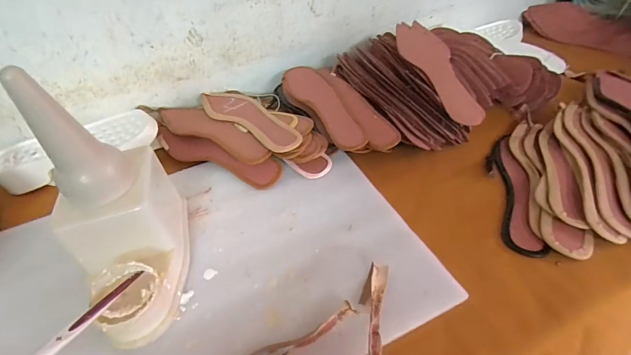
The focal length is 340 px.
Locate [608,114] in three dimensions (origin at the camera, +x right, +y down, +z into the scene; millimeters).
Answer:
(454, -98, 521)

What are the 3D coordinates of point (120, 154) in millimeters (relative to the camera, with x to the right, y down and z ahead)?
(-209, -25, 361)

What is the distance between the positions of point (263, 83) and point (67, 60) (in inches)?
12.82

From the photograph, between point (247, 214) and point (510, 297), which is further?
point (247, 214)

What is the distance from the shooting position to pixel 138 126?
1.858 feet

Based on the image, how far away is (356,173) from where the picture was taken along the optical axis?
503 mm

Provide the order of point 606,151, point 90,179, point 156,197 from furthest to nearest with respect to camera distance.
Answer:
point 606,151
point 156,197
point 90,179

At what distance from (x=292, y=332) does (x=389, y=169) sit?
0.284 meters

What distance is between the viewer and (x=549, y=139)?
1.654ft

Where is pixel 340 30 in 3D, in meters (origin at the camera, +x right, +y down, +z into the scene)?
(0.052, -0.302, 0.693)

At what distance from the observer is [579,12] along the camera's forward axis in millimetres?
847

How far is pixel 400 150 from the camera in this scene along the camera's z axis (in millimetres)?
547

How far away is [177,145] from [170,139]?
17mm

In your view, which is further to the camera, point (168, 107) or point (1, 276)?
point (168, 107)

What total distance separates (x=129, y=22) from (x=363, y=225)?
480mm

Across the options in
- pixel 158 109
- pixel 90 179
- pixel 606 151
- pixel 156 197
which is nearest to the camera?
pixel 90 179

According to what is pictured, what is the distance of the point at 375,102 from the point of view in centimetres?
56.8

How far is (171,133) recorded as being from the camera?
1.900 ft

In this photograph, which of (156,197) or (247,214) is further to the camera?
(247,214)

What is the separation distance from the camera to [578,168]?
45.5cm

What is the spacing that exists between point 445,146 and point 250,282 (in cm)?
36.7

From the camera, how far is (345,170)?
1.662 ft

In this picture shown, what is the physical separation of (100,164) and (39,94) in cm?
8.2
